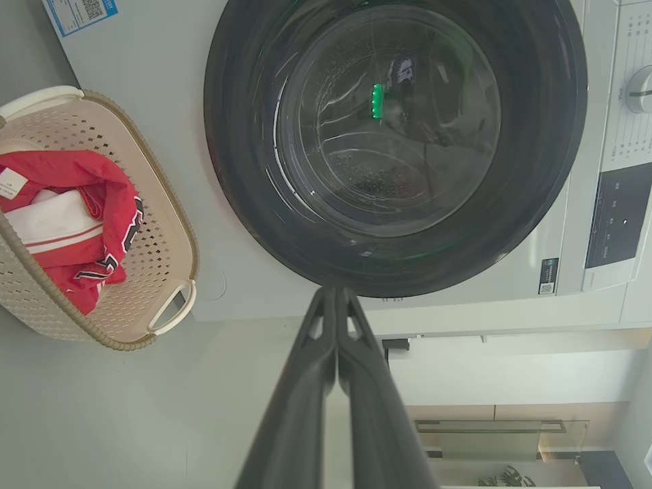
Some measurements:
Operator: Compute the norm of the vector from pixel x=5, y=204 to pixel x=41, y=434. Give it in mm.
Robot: 325 mm.
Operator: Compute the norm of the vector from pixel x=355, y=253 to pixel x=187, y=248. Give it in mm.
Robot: 265 mm.
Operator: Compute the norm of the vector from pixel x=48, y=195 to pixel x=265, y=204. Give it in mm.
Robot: 270 mm.
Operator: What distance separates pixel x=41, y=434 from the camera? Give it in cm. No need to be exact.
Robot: 44 cm.
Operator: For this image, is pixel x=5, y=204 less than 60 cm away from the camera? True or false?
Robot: True.
